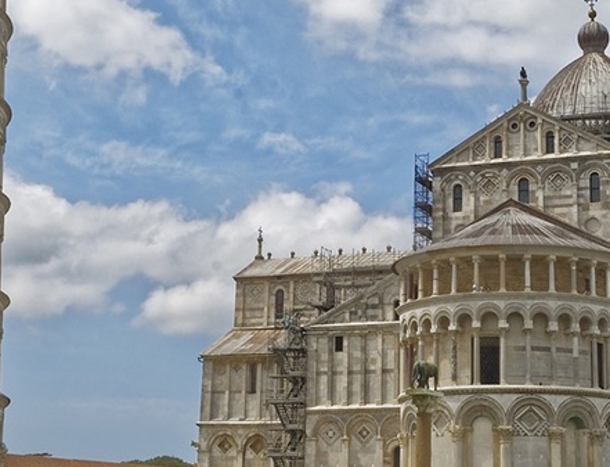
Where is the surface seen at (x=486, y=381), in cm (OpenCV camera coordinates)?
(756, 617, 6127)

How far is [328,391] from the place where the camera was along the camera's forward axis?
7211 cm

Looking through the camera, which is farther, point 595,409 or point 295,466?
point 295,466

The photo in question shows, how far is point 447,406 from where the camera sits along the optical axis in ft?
201

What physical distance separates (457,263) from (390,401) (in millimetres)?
10708

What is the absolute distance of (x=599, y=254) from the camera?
2474 inches

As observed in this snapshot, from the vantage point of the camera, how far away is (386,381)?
233 feet

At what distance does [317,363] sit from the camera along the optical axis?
7280 centimetres

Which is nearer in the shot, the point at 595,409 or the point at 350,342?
the point at 595,409

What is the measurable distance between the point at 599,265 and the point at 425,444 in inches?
1191

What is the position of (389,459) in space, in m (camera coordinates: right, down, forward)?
(3.97, 10.72, 69.51)

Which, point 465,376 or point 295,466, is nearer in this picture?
point 465,376

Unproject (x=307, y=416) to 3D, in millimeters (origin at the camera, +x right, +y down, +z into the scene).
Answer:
(101, 9125, 72551)

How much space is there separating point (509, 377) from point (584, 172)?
15.6 meters

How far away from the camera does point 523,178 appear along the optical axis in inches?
2900

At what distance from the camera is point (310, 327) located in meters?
73.0

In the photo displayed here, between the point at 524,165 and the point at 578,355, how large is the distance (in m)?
14.6

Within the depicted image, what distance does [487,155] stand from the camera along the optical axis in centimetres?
7470

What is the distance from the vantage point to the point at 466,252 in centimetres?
6193

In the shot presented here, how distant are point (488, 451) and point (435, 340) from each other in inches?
206

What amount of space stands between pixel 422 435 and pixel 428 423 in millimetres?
504
